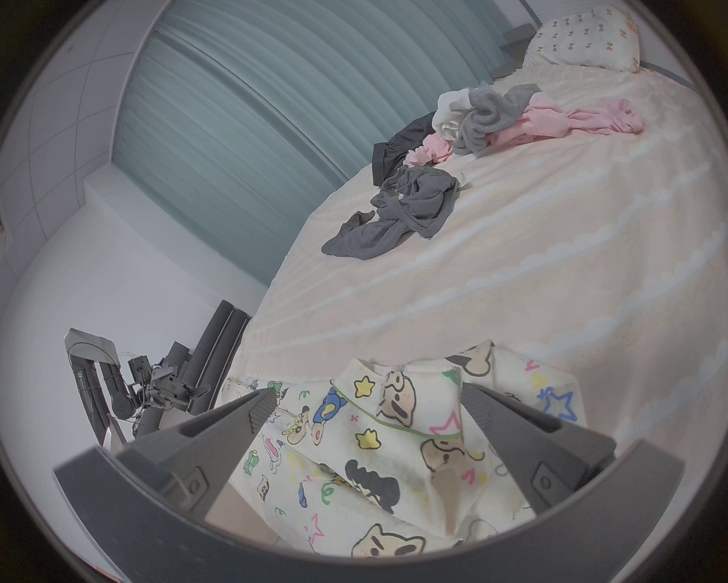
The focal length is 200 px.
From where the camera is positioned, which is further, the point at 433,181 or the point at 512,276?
the point at 433,181

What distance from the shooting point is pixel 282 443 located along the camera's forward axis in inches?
7.62

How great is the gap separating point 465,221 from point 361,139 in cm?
133.6

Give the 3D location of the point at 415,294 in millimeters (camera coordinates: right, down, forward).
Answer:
(61, 4, 226)

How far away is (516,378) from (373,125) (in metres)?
1.52

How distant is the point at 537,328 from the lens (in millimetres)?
117

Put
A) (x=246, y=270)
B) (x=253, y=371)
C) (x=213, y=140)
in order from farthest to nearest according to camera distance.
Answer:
(x=246, y=270), (x=213, y=140), (x=253, y=371)

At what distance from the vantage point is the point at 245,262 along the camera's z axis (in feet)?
6.78

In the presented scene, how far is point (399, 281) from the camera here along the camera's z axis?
0.26 meters

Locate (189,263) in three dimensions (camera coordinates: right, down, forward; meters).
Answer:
(-1.877, -0.303, 1.672)

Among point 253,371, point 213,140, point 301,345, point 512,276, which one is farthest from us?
point 213,140

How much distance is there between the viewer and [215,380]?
1.47 m

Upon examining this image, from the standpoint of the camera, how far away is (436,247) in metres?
0.24

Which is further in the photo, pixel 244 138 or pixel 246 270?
pixel 246 270

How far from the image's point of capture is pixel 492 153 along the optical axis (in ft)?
0.89

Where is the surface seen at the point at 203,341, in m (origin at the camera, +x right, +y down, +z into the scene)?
(-1.565, 0.484, 1.553)

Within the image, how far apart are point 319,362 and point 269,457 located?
0.15 metres

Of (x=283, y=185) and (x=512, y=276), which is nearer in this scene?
(x=512, y=276)

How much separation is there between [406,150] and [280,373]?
0.63m

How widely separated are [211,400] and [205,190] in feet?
6.30

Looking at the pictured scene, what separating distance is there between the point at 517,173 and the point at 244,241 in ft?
7.37

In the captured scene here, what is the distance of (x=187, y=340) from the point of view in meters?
1.49

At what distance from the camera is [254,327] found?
67.2 centimetres
